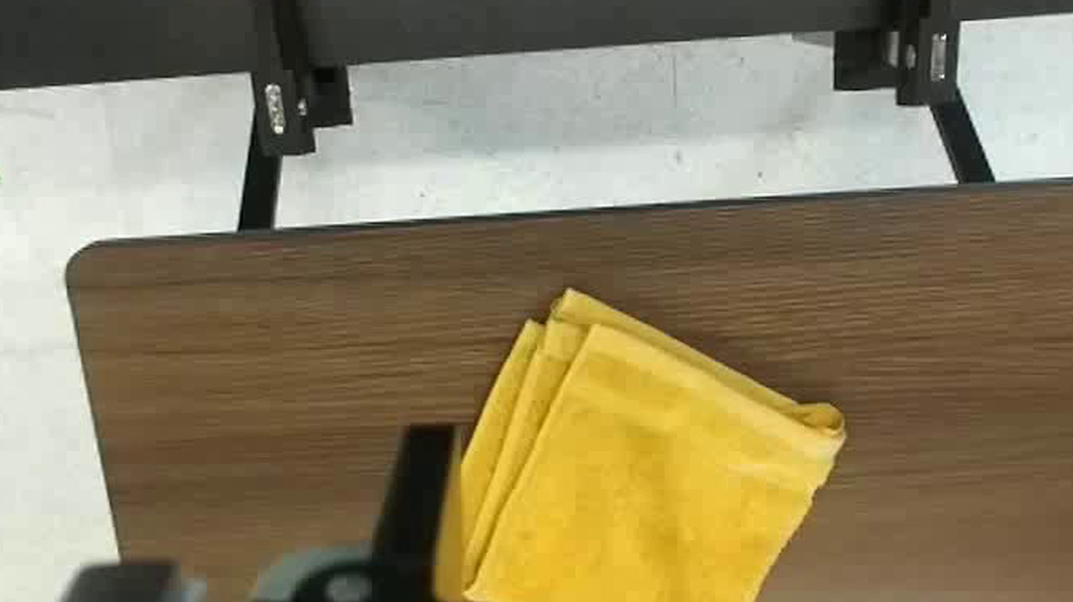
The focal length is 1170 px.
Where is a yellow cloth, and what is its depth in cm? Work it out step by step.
Pixel: (646, 469)
Edge pixels: (475, 428), (772, 562)
Size in pixels = sqrt((772 - 475)^2 + (562 - 428)^2) = 326 px
Actual size: about 17.7 cm
Distance from the camera = focal length * actual size / size in pixels = 1170 * 17.7 / 326 = 63.5 cm
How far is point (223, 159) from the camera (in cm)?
129.7
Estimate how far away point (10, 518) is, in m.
1.43
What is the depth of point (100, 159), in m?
1.29
